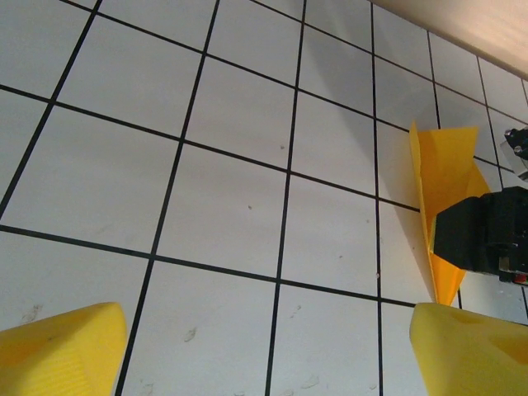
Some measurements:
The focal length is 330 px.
Estimate how far the plane at pixel [441, 178] sits to the left or right of the gripper tips.
(A) left by 19.4 centimetres
(B) right by 19.4 centimetres
B
Distance the end effector must still advance to come level with the plane at pixel [441, 178]?
(A) 26.3 centimetres
(B) 12.8 centimetres
A
